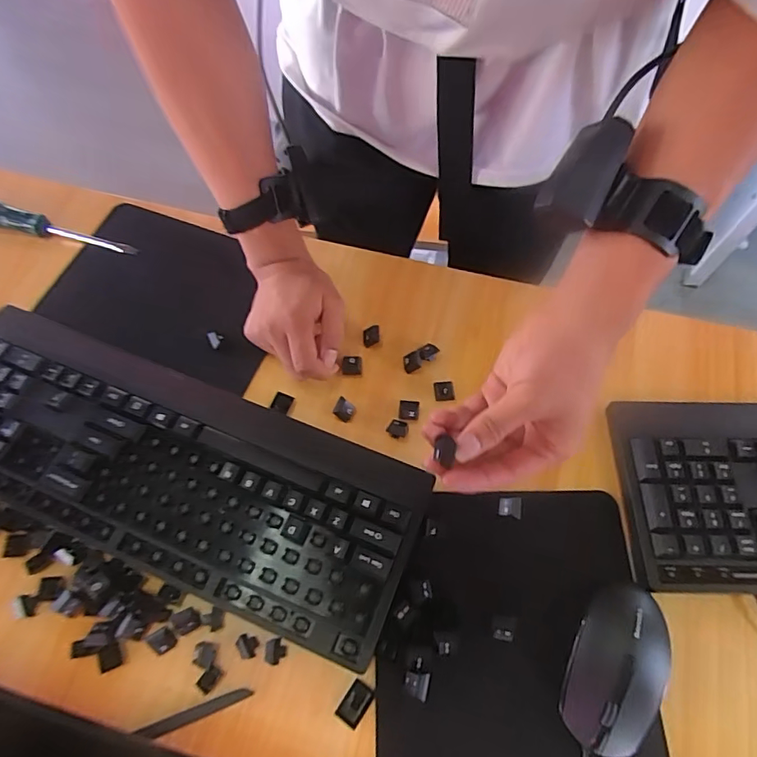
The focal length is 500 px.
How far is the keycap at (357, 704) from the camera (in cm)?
35.6
